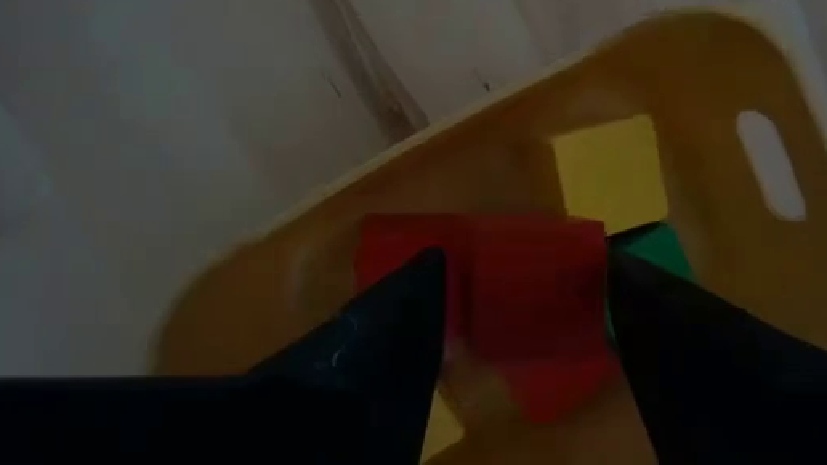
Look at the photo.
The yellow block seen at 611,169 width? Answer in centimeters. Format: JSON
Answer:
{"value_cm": 3}
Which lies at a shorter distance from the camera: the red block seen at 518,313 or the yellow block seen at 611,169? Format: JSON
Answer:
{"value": "red block"}
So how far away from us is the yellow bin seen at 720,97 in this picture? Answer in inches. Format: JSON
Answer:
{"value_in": 5}
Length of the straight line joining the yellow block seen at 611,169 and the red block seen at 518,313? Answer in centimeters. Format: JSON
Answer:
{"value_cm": 6}
